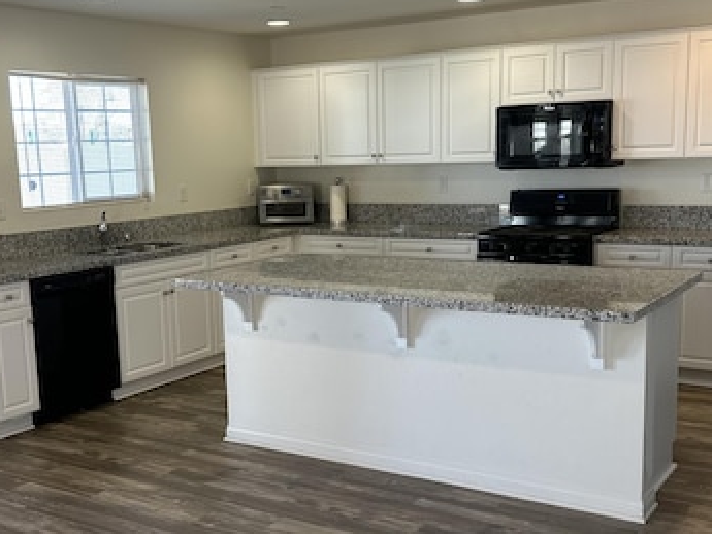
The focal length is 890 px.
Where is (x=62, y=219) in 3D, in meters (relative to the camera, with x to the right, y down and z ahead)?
(-1.94, -0.31, 5.77)

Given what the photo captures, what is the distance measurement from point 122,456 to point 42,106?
252 cm

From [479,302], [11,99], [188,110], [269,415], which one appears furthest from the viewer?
[188,110]

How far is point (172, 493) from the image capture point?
13.0 ft

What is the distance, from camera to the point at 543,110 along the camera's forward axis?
5957 mm

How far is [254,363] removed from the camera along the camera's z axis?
14.8 feet

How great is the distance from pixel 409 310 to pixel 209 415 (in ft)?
5.73

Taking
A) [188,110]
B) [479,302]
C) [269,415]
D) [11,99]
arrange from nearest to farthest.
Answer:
1. [479,302]
2. [269,415]
3. [11,99]
4. [188,110]

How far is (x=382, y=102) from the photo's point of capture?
22.0ft

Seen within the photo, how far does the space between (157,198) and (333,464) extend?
296 cm

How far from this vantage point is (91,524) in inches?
143

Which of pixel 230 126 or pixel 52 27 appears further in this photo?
pixel 230 126

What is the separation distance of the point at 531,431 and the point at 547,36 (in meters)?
3.43

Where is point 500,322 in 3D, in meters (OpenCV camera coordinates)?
(0.61, 0.24, 3.80)

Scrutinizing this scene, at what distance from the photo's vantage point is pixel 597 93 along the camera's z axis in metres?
5.87

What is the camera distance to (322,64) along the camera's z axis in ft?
22.8

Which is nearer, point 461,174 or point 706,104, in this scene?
point 706,104

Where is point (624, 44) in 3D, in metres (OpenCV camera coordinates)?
(1.68, -1.39, 5.75)

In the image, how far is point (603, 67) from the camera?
584 cm

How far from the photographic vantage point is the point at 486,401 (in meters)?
3.89

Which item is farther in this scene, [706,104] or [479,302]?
[706,104]

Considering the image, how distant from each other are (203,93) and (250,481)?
12.2 ft

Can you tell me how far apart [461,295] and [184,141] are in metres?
3.74
